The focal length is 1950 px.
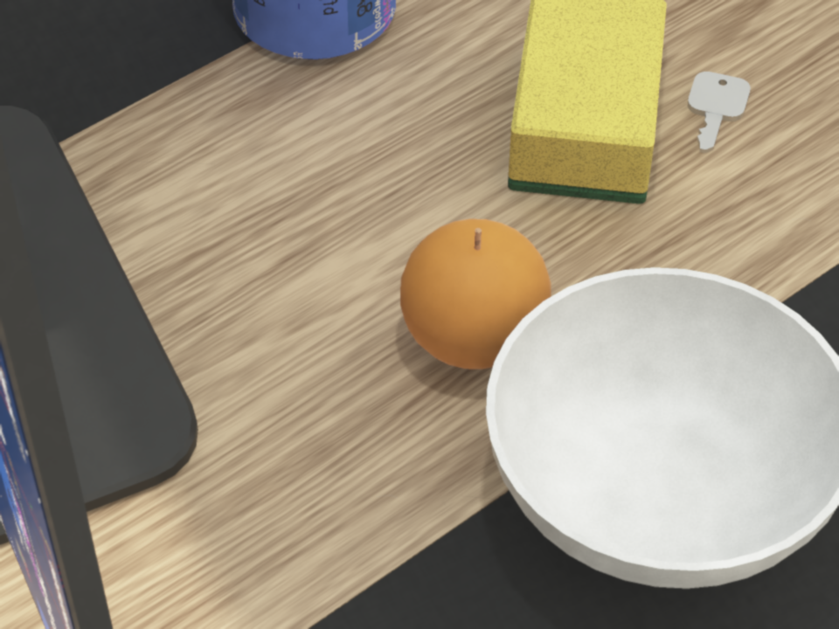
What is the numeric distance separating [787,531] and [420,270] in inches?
6.76

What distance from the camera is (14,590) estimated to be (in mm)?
720

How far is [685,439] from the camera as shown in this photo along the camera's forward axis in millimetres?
761

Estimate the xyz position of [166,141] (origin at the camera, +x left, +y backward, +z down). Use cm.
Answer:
(11.3, -86.8, -7.7)

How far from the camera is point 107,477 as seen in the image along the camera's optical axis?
29.16 inches

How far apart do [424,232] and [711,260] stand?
12.3 cm

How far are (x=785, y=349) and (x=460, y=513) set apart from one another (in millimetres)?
141

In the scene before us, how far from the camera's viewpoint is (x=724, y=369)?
767 mm

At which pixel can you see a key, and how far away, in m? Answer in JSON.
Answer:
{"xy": [717, 103], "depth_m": 0.880}

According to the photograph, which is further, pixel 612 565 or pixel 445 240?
pixel 445 240

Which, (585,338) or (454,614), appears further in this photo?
(585,338)

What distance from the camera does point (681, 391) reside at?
771mm

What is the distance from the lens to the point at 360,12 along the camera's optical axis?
88.1 centimetres

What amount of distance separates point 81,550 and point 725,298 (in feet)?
1.200

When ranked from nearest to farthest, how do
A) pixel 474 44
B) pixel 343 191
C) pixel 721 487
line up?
pixel 721 487 → pixel 343 191 → pixel 474 44

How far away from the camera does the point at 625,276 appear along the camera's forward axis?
75.5cm

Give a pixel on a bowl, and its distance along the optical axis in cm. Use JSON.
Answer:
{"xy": [669, 426], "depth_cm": 76.5}

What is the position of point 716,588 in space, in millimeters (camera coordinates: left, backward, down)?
(-110, -724, 102)

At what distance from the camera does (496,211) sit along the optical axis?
0.842 m
